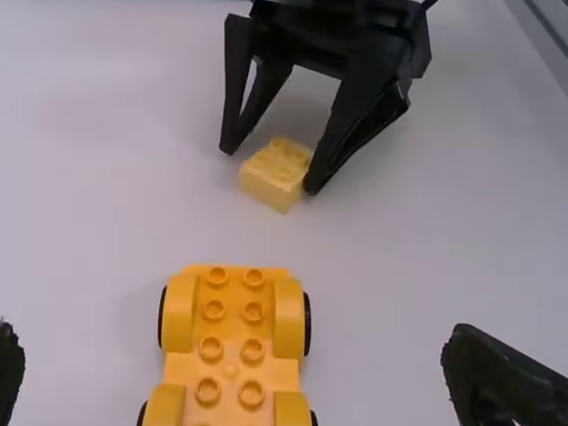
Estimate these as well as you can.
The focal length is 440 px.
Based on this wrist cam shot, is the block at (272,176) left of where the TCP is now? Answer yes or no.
no

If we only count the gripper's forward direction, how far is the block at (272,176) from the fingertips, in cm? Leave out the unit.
15.1

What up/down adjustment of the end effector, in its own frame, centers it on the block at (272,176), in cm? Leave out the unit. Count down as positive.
2.6

